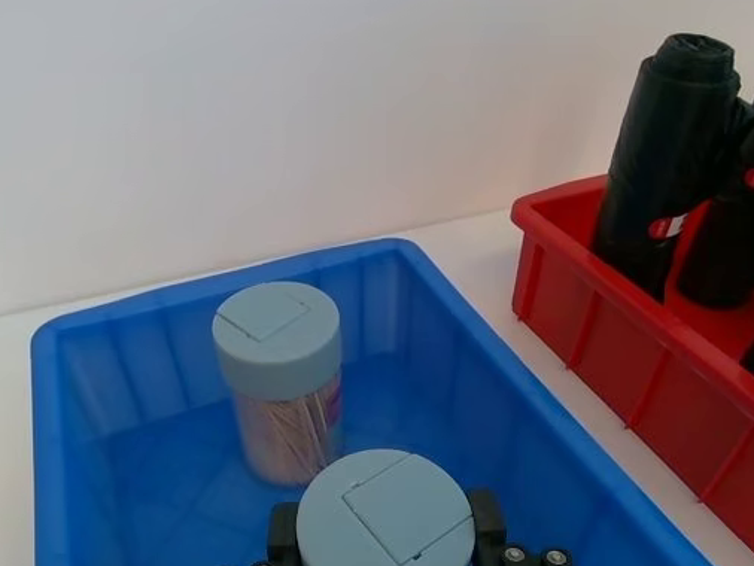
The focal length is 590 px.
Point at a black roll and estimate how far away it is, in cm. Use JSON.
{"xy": [683, 118], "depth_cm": 23.0}
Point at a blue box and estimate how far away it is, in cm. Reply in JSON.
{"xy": [151, 499], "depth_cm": 25.1}
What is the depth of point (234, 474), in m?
0.262
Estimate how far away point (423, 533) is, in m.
0.160
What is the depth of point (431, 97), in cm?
37.5
